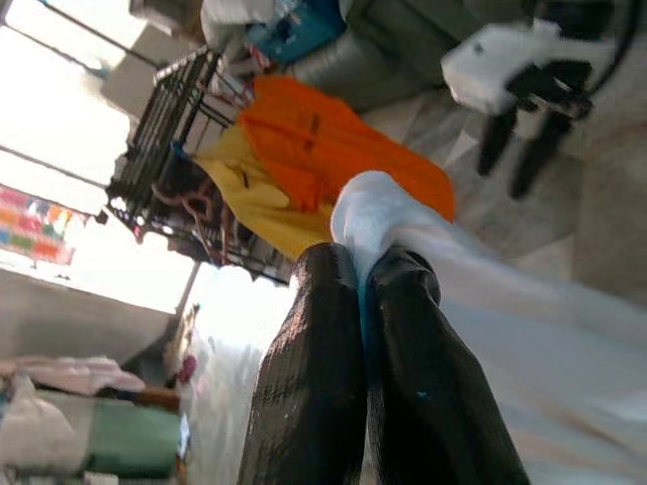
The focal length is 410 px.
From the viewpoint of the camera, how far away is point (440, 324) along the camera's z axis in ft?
0.216

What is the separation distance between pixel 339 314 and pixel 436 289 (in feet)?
0.078

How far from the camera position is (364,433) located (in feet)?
0.204

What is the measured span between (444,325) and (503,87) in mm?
221

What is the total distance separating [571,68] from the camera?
24.2 cm

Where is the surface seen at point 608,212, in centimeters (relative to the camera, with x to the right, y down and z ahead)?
(61.3, -6.7, 88.9)

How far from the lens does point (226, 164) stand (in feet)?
2.983

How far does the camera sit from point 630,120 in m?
0.913

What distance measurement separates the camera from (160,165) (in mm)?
964

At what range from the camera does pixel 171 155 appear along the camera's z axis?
934 mm

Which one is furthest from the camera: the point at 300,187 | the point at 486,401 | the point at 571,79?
the point at 300,187

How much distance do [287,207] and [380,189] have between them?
0.793 m

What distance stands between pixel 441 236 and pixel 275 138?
0.842 metres

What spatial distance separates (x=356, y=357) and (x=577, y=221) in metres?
1.045

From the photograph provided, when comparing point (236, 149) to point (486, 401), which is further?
point (236, 149)

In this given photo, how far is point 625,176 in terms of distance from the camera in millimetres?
885

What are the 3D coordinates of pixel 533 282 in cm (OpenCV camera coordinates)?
(6.9, 1.3, 13.6)

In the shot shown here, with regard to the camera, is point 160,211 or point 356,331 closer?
point 356,331

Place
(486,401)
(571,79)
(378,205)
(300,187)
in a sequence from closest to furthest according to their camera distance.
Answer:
(486,401)
(378,205)
(571,79)
(300,187)

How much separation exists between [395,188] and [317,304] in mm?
49

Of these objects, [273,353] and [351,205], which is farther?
[351,205]

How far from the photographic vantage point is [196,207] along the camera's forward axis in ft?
3.283

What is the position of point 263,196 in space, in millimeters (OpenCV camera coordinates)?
(-135, -100, 876)
